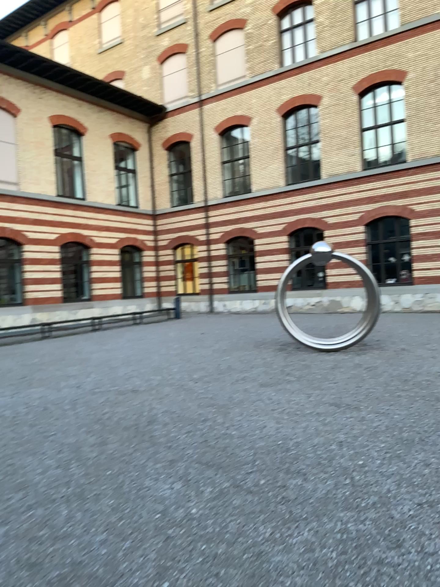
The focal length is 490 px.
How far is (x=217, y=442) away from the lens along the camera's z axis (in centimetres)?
453

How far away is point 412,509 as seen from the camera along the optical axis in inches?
121

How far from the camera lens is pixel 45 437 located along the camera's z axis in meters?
4.89

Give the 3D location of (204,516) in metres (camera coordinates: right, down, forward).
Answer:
(-0.10, 1.48, 3.17)

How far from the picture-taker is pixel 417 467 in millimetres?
3662

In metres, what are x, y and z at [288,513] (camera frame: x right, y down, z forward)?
(0.45, 1.45, 3.14)

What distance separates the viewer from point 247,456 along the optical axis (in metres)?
4.16

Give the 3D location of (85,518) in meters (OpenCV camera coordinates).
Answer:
(-0.88, 1.52, 3.21)

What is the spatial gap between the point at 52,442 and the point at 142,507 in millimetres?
1783

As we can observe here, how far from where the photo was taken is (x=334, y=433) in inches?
180

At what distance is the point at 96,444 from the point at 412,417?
10.0 ft

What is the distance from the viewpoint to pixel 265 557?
2.68 m

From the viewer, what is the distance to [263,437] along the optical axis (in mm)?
4586

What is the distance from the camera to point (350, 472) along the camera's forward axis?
3689 mm
